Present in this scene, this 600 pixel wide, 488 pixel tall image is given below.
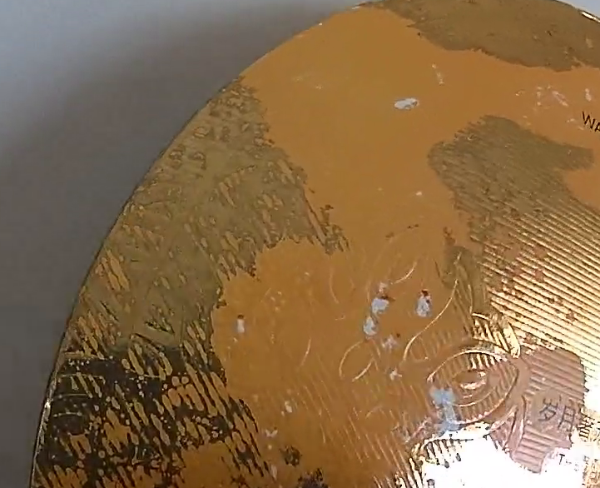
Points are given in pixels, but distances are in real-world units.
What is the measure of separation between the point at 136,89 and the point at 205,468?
169 mm

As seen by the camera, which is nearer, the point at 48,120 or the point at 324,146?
the point at 324,146

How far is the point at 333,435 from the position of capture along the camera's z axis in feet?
0.42

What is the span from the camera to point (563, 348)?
155 mm

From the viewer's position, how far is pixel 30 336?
0.772ft

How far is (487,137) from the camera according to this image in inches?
6.26

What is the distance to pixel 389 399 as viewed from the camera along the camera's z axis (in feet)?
0.44

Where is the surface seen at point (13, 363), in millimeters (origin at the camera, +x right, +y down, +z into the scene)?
(-118, 46, 234)

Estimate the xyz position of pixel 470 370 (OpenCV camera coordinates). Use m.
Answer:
(0.041, 0.029, 0.143)

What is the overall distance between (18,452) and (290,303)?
0.576 ft

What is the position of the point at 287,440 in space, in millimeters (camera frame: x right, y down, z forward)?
(-2, 41, 124)

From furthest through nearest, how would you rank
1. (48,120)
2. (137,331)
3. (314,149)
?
(48,120)
(314,149)
(137,331)

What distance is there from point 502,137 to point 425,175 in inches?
1.13

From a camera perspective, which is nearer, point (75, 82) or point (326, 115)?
point (326, 115)

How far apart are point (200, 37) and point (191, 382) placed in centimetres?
16.9

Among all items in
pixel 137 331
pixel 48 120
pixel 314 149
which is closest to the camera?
pixel 137 331

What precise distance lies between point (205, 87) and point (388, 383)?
6.28 inches

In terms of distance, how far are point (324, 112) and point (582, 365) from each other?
9.6 centimetres

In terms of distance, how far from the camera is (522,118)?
16.4 centimetres

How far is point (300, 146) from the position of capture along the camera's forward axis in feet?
0.47

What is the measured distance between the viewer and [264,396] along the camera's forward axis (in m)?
0.13

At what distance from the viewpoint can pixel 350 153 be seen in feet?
0.48

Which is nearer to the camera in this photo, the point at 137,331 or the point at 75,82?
the point at 137,331
